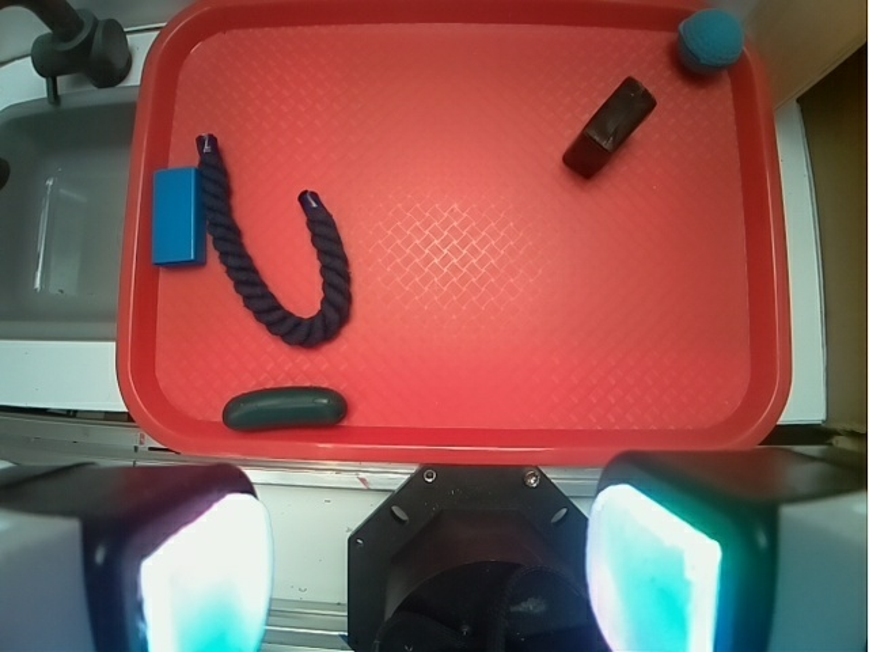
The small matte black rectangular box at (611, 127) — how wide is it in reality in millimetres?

22 mm

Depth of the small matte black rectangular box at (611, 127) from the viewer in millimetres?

244 mm

